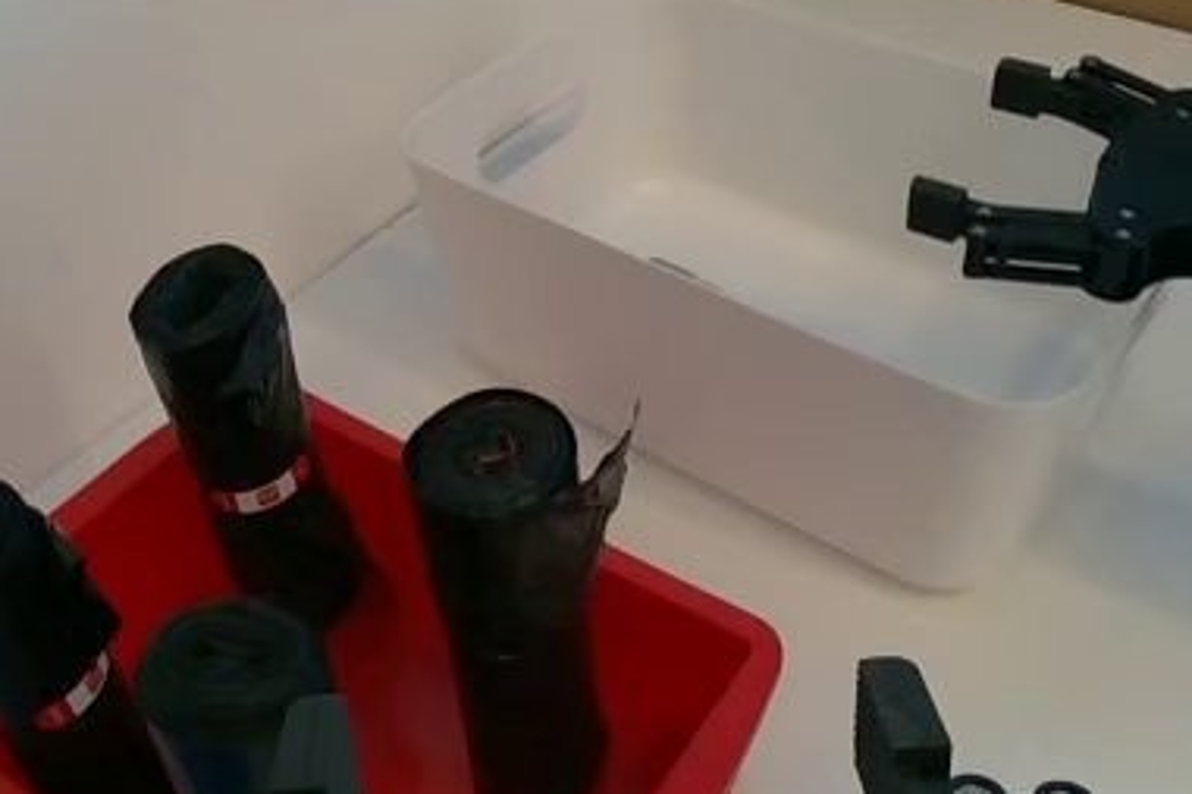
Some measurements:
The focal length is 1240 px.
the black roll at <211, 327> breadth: 3.9 cm
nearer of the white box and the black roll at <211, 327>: the black roll
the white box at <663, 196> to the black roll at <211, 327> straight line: 35.2 cm
